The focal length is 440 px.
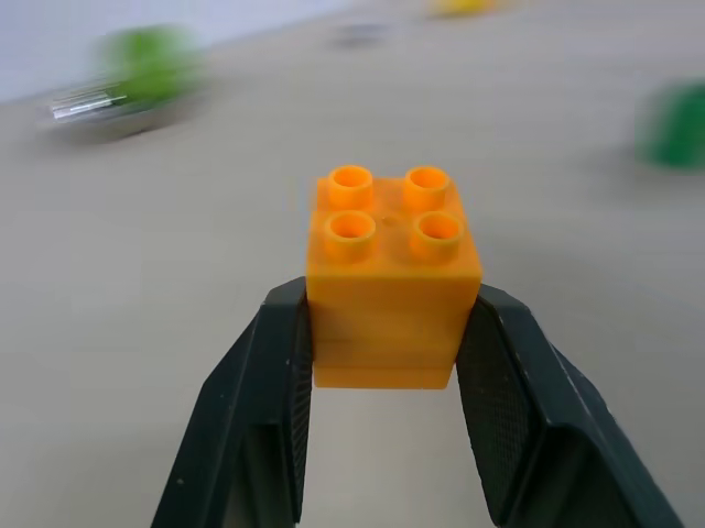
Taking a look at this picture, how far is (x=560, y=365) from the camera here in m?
0.07

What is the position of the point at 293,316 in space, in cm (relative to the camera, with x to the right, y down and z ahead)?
(-1.0, 0.9, 7.5)

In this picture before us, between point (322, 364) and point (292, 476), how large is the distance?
0.103 ft

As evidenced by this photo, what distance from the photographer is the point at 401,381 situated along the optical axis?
0.315ft

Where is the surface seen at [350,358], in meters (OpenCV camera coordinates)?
(0.000, 0.020, 0.093)

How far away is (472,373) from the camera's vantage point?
83 mm

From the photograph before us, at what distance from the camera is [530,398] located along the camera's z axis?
0.06 meters

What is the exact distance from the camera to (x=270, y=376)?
64 millimetres

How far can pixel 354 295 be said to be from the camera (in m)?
0.08

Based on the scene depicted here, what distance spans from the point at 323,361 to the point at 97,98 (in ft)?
1.48

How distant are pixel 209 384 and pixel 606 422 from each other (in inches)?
2.26

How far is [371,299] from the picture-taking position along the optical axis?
0.268ft

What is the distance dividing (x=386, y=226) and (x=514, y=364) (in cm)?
3.7

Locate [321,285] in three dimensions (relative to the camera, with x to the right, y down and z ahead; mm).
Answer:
(-6, 4, 80)

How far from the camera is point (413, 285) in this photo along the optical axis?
7.9 centimetres

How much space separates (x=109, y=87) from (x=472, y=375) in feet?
1.54

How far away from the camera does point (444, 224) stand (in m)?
0.08
